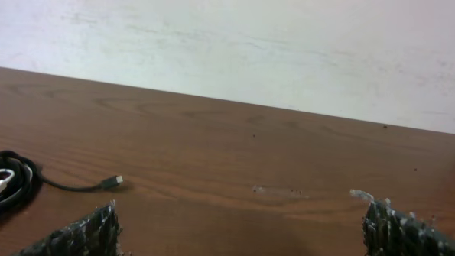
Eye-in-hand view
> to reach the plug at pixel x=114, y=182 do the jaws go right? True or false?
false
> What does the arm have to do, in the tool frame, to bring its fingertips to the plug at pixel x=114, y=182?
0.157 m to the left; 0.114 m down; 0.191 m forward
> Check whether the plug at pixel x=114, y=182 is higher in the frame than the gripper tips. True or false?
true
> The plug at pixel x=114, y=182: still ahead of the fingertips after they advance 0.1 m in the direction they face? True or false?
true
